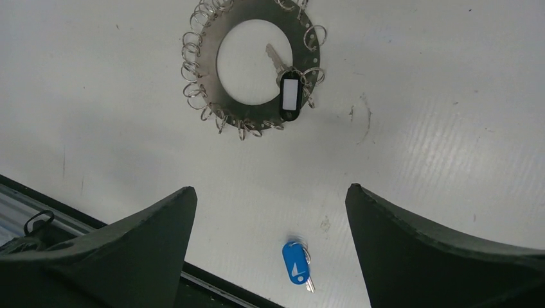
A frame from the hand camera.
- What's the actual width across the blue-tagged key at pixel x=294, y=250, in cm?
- ~2.4cm
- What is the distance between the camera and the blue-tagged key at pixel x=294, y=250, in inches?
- ~11.7in
